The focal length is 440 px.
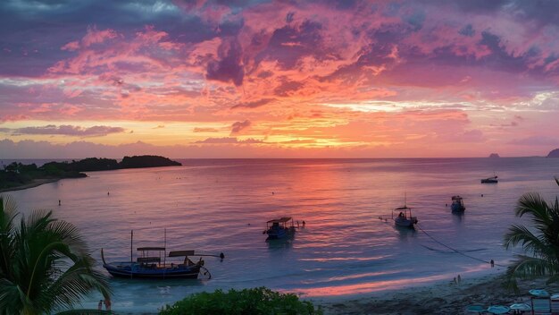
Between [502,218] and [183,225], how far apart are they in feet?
156

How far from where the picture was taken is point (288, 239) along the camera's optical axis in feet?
179

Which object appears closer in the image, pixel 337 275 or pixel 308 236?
pixel 337 275

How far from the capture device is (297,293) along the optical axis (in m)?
33.1

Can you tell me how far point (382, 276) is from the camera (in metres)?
37.2

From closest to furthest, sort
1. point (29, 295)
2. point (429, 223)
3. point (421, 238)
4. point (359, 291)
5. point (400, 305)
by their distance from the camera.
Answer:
point (29, 295)
point (400, 305)
point (359, 291)
point (421, 238)
point (429, 223)

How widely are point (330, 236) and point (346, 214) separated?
19944mm

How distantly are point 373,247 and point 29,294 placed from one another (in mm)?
43752

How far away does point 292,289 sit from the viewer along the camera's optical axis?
34.1 m

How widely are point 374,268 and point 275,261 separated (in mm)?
9610

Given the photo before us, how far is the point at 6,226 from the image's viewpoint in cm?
914

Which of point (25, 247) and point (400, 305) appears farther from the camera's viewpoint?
point (400, 305)

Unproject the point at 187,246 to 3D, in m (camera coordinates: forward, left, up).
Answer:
(50.50, 10.49, -10.18)

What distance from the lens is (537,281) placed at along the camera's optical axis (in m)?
28.8

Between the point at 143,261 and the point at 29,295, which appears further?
the point at 143,261

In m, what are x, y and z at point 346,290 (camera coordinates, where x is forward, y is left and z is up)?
(33.19, -5.08, -9.98)

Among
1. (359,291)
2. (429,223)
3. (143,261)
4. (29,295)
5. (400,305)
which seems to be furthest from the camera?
(429,223)

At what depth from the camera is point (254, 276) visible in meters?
38.2

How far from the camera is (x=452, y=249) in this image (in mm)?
47719

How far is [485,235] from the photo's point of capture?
54.2 m

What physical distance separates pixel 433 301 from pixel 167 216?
56.1 m

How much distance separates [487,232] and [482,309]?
3790cm

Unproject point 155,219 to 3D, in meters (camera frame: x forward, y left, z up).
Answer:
(71.50, 20.06, -10.07)
